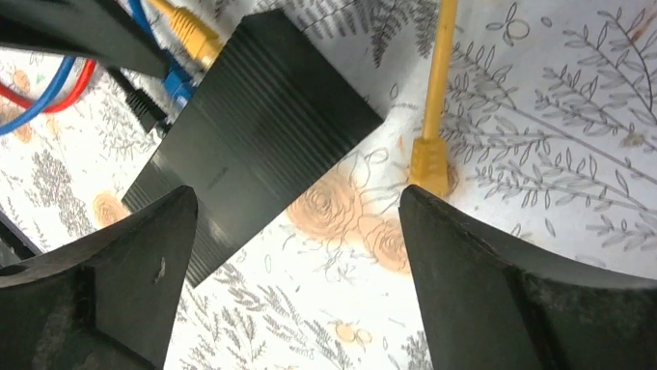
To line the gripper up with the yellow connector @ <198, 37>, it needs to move 4.5 cm left.
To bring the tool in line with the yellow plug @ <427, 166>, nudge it right.
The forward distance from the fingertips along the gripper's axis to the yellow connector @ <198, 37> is 7.4 cm.
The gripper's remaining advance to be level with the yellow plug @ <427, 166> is 1.5 cm.
